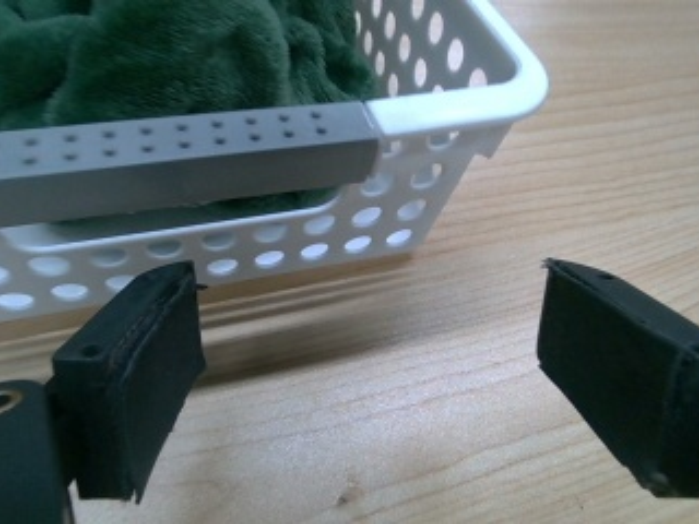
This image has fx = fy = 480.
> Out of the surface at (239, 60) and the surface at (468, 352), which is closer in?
surface at (239, 60)
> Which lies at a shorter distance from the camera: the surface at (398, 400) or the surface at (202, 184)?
surface at (202, 184)
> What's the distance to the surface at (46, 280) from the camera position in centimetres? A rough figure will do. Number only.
12
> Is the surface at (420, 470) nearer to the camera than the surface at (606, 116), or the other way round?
surface at (420, 470)
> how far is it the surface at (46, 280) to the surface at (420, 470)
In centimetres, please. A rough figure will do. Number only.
11
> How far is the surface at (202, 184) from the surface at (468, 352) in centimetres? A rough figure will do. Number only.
10
